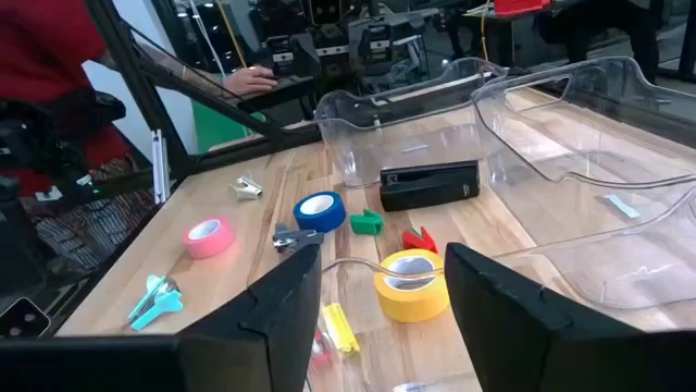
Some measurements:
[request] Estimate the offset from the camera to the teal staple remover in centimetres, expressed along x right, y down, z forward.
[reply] (-19.8, 10.5, 35.5)
